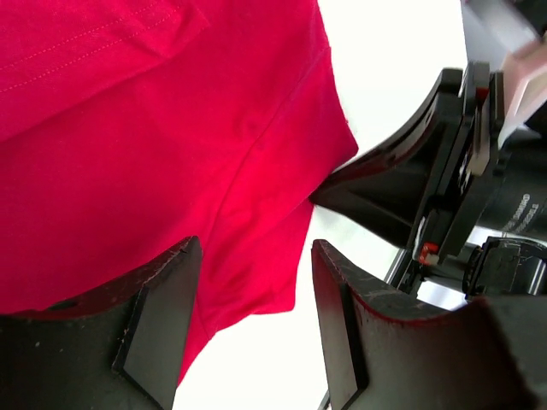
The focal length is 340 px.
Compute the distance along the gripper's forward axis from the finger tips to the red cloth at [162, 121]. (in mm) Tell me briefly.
51 millimetres.
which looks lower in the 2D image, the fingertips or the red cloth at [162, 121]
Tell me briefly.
In the 2D image, the fingertips appear lower than the red cloth at [162, 121].
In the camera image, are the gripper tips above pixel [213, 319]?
Yes.
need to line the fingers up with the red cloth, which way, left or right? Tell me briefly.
Left for the red cloth.
